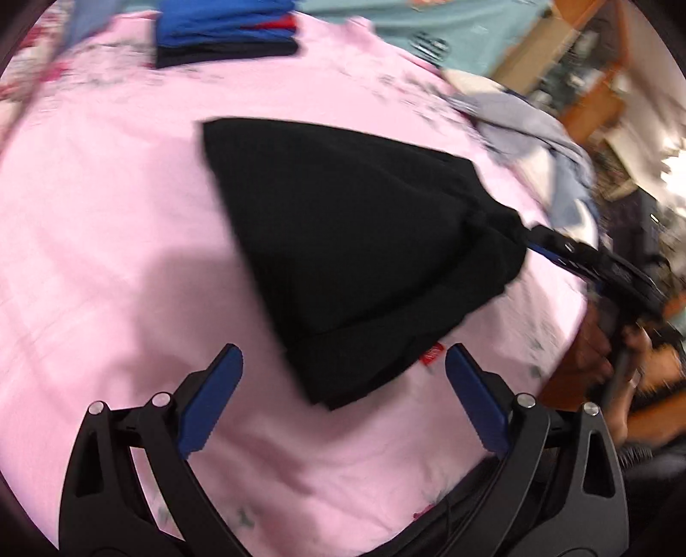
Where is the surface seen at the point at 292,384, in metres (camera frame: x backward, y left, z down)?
(-0.138, 0.028, 0.063)

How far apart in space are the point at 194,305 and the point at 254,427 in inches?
3.07

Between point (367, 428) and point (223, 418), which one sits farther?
point (367, 428)

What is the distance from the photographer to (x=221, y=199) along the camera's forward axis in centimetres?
17.5

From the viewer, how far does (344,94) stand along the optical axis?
317 millimetres

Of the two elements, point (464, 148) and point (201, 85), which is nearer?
point (201, 85)

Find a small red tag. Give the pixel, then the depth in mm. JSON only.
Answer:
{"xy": [431, 355], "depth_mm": 173}

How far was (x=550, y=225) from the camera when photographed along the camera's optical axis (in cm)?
51.5

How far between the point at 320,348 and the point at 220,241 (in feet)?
0.317

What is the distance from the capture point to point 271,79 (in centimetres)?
26.7

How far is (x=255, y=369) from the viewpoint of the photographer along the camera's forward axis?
0.444ft

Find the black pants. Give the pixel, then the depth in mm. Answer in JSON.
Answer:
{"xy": [343, 240], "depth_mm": 167}

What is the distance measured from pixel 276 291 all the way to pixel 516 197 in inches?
21.83

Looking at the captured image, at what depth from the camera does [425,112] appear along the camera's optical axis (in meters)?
0.420

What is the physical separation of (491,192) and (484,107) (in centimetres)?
32.1

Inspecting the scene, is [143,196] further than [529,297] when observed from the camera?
No

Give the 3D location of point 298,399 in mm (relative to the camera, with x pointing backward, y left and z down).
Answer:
(-134, 25, 71)

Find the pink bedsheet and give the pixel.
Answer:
[107,205]

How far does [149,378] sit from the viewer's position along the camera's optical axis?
10.7cm

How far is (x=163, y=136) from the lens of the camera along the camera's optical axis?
0.575 feet
